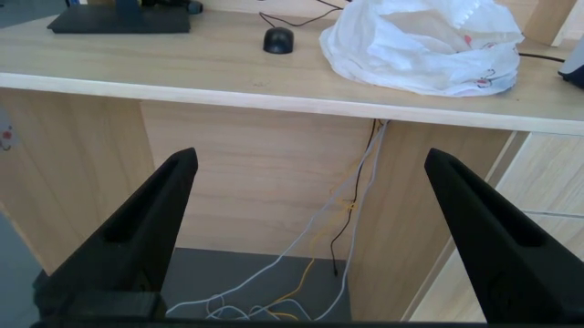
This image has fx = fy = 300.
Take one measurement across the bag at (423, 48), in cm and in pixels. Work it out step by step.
Real span: about 27.9 cm
Opposite edges: (322, 48), (516, 48)
Apparent span = 516 - 322 = 194 px
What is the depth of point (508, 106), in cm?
38.3
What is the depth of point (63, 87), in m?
0.371
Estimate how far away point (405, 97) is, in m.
0.387
